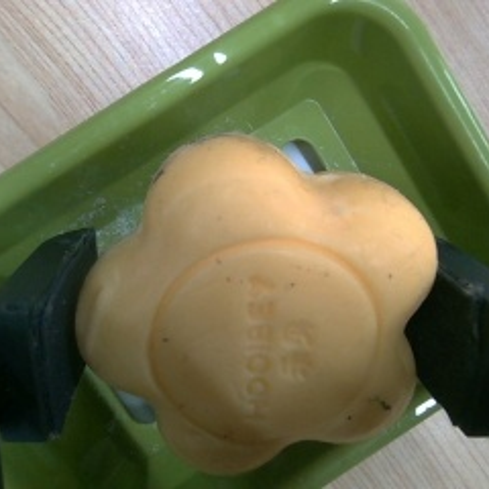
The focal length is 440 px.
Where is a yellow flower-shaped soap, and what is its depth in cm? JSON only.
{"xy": [247, 304], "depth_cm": 6.4}
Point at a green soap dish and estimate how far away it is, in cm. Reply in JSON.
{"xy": [324, 78], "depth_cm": 11.0}
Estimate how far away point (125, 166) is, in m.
0.104
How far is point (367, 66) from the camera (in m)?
0.100
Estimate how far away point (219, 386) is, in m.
0.067
